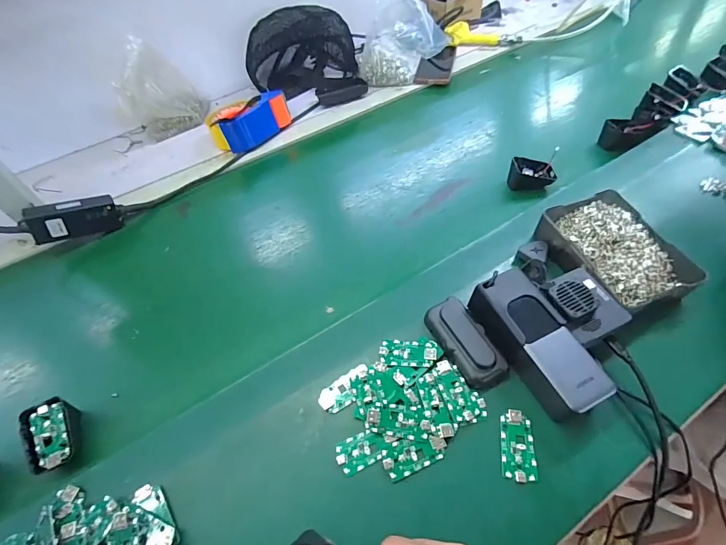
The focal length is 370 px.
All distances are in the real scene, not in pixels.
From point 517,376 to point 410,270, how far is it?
19.6 cm

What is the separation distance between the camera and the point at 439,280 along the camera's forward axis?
1.652 ft

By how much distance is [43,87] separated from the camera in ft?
2.029

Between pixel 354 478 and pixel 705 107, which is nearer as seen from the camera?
pixel 354 478

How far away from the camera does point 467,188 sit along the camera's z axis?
0.583 m

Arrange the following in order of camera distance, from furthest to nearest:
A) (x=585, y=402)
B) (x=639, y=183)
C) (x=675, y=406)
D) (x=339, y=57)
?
1. (x=339, y=57)
2. (x=639, y=183)
3. (x=675, y=406)
4. (x=585, y=402)

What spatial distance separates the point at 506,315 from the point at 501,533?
0.657 ft

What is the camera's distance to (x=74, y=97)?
67.5 cm

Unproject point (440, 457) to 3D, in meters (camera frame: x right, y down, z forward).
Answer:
(0.077, 0.182, 0.364)

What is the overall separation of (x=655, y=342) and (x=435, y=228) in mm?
355

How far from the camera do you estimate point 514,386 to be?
0.400m

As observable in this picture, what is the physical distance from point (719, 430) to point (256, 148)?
0.847 meters

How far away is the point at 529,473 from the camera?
13.86 inches

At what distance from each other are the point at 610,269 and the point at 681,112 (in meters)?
0.432

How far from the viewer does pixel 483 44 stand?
90.2cm

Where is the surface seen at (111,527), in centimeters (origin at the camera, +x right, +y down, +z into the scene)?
(-22.6, 22.9, 33.0)

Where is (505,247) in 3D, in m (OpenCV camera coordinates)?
(0.202, -0.036, 0.520)

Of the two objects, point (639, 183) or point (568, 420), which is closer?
point (568, 420)

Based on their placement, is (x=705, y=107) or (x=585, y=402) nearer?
(x=585, y=402)

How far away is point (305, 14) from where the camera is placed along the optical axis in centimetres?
76.8

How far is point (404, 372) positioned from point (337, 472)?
120 millimetres

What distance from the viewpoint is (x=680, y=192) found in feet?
1.848

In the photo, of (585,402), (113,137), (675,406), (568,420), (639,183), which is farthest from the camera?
(113,137)
